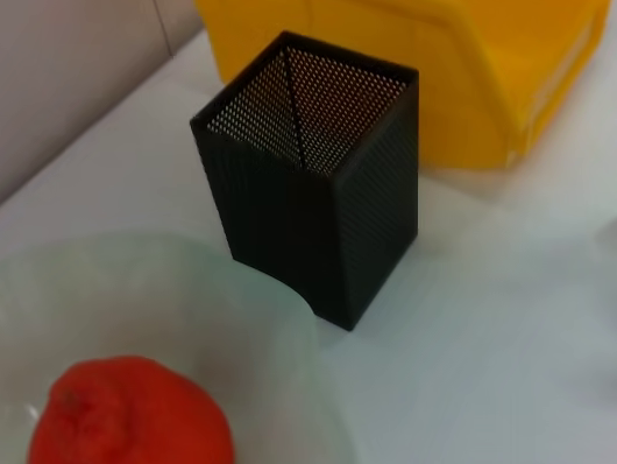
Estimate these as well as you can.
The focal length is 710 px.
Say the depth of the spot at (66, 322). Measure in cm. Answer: About 33.5 cm from the camera.
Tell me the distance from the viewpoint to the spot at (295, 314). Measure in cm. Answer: Close to 30.7 cm.
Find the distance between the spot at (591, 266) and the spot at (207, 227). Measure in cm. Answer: That's roughly 20.8 cm.
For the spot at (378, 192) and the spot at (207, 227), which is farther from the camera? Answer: It's the spot at (207, 227).
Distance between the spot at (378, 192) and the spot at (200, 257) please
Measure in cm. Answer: The distance is about 8.5 cm.
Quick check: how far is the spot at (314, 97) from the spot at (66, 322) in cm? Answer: Looks like 15.9 cm.
